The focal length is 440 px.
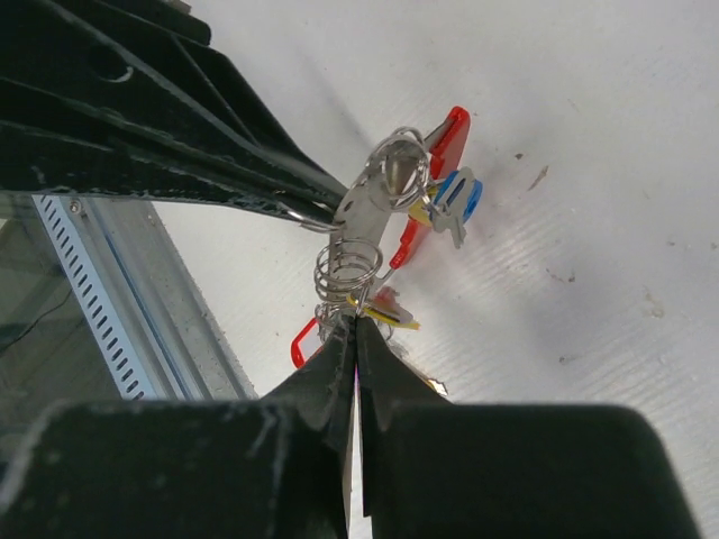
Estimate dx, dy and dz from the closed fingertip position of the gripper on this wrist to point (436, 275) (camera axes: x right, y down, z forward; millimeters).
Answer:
(46, -16, 109)

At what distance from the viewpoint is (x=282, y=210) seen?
13.8 centimetres

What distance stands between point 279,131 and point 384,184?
1.90 inches

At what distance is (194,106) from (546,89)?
19.4 centimetres

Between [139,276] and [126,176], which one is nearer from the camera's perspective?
[126,176]

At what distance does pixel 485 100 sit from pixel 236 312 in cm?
21.6

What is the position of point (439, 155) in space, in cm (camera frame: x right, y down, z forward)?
(3.1, -4.6, 17.1)

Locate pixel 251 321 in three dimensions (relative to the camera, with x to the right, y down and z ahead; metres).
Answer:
(-0.078, 0.035, 0.311)

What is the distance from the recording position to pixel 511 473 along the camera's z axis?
3.1 cm

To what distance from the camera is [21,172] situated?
0.105 metres

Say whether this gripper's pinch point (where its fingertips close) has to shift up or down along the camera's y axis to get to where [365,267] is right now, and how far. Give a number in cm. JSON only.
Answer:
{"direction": "up", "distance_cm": 1.9}

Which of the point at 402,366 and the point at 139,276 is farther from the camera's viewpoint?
the point at 139,276

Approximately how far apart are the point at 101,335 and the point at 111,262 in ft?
0.216

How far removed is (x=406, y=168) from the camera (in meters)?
0.138

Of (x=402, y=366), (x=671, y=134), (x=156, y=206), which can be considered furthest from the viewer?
(x=156, y=206)

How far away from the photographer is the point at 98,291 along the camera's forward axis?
38.0 centimetres

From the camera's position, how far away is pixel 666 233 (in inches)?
8.33

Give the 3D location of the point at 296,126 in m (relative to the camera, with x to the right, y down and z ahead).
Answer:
(-0.044, -0.100, 0.297)

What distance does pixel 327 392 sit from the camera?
0.082 metres

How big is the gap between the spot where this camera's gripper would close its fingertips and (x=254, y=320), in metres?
0.178

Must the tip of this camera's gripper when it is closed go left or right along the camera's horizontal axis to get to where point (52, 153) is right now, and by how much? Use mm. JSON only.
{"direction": "left", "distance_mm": 75}

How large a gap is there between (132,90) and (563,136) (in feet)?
0.678

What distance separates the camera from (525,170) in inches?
9.37

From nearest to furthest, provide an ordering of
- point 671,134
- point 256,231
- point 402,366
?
1. point 402,366
2. point 671,134
3. point 256,231

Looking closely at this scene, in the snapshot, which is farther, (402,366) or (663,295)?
(663,295)

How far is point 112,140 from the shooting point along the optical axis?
0.367 feet

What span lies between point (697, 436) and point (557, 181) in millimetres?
141
